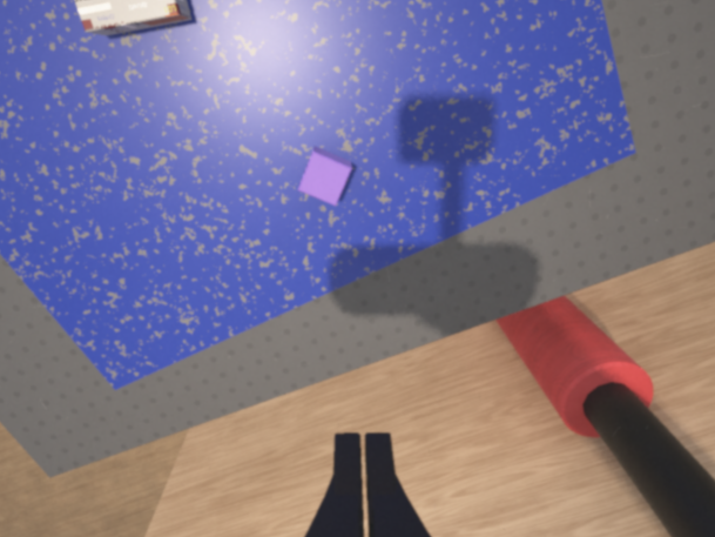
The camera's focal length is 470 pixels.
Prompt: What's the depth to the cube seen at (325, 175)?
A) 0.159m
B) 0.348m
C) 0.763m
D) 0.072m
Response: B) 0.348m

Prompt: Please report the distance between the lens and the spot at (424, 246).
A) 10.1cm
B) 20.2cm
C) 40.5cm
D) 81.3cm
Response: C) 40.5cm

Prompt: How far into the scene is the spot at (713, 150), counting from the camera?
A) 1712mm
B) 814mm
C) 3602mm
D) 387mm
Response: D) 387mm

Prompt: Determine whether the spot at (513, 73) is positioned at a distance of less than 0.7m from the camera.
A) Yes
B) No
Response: A) Yes

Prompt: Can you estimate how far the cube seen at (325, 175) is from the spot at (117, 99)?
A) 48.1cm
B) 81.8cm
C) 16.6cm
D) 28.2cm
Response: C) 16.6cm

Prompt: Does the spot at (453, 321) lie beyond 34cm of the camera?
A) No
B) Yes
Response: B) Yes

